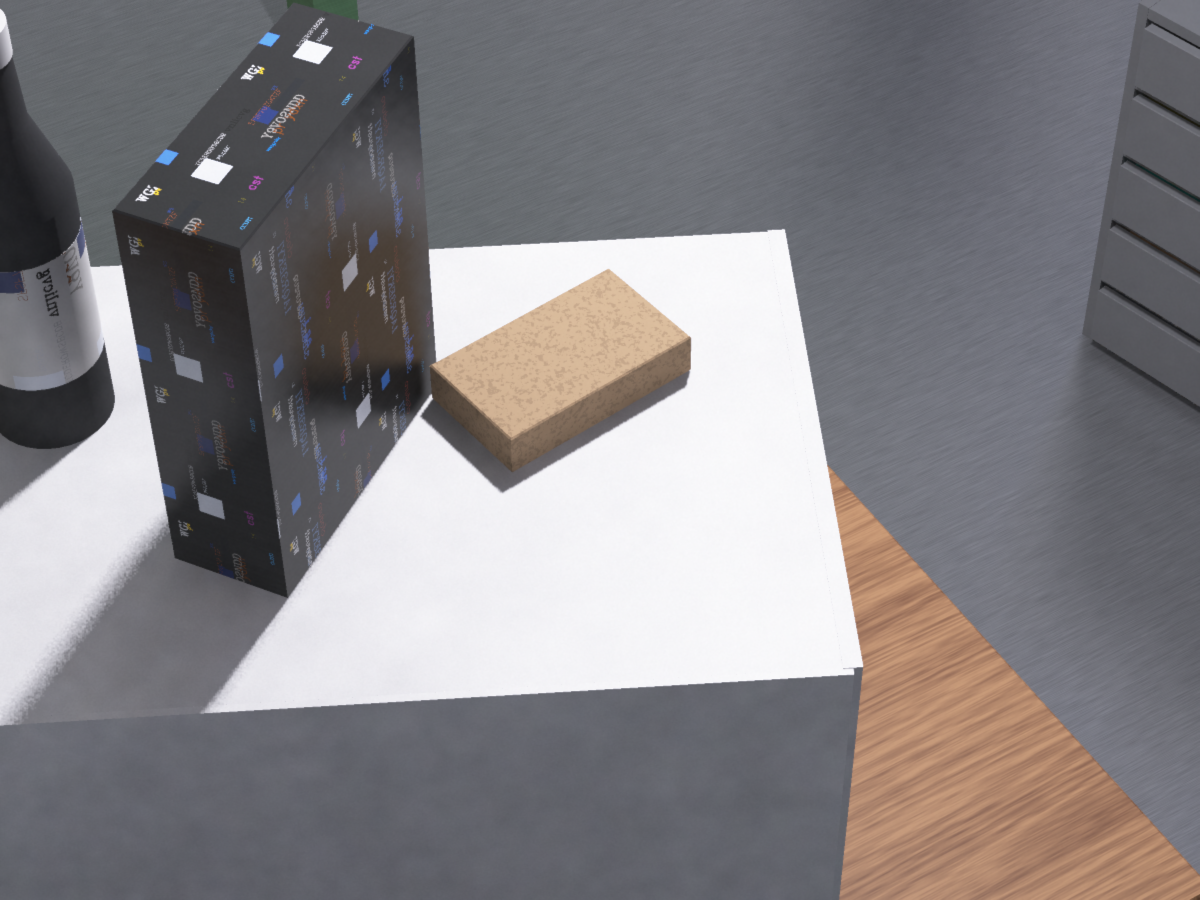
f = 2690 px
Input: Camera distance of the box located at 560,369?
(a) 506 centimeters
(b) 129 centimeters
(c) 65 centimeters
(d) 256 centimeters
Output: b
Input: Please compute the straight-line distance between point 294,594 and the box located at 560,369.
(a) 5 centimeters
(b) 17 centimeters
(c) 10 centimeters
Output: b
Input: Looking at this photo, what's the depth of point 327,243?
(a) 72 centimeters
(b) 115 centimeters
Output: b
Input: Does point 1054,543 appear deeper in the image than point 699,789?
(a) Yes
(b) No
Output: a
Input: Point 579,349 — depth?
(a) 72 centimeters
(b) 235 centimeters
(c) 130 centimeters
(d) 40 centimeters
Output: c
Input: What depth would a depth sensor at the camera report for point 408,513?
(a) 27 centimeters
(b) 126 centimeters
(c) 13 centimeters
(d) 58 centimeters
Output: b
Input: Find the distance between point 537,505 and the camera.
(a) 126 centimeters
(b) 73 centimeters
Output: a
